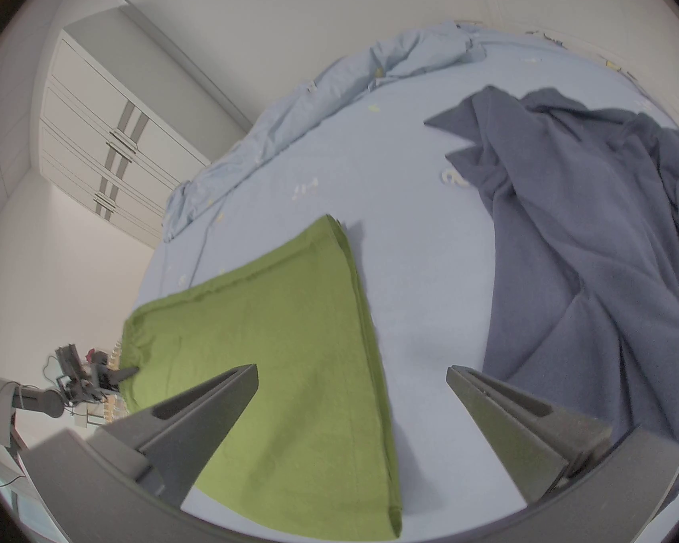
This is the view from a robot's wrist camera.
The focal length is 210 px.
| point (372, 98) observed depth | 37.2 centimeters |
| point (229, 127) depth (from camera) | 116.2 centimeters |
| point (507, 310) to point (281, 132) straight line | 56.9 centimeters |
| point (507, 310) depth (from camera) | 10.6 centimeters |
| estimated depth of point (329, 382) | 14.3 centimeters |
